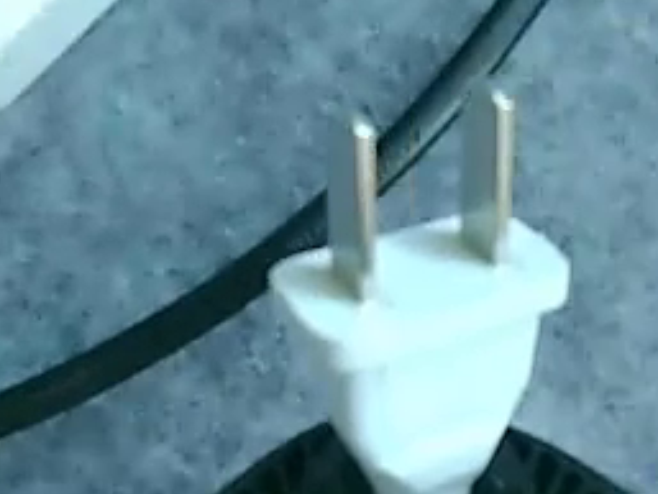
The range from the camera to the spot at pixel (654,367) is 0.145 metres.
In this image, the depth of the held plug seen at (416,334) is roughly 0.101 metres.
Along the camera's viewing axis, the spot at pixel (585,98) is 0.148 metres out.
Depth comparison of the spot at pixel (382,395) and the spot at pixel (32,57): the farther is the spot at pixel (32,57).
Between the spot at pixel (477,459) and the spot at pixel (305,34), the greater distance from the camera belongs to the spot at pixel (305,34).
